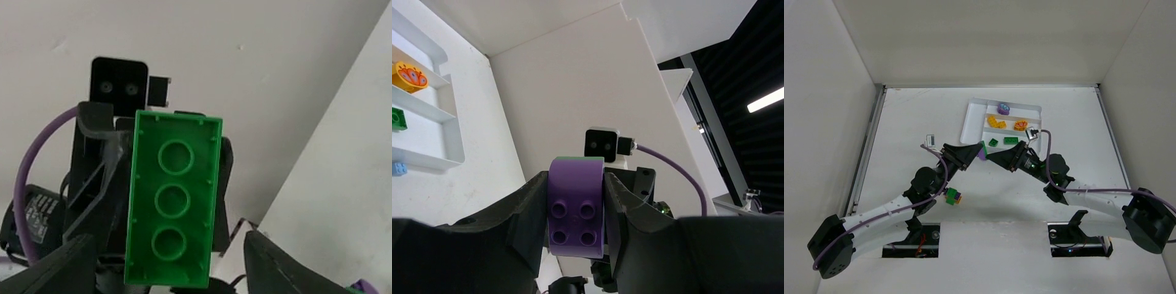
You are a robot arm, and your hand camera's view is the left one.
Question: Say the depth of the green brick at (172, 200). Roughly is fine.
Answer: roughly 147 mm

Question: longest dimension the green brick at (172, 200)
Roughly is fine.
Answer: roughly 62 mm

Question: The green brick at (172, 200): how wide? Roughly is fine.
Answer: roughly 31 mm

